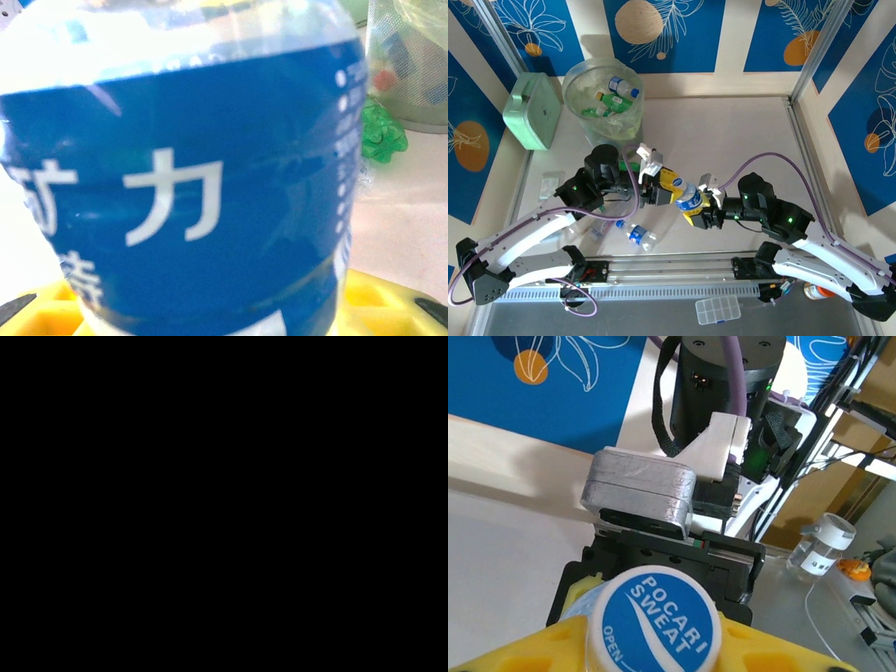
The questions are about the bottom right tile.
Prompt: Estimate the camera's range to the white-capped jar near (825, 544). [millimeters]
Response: Estimated at 698 mm.

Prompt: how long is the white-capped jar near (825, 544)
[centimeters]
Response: It's 16.4 cm long.

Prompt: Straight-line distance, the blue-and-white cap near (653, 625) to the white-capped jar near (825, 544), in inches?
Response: Close to 29.2 in.

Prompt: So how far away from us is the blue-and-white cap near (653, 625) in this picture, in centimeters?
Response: It's 7.0 cm away.

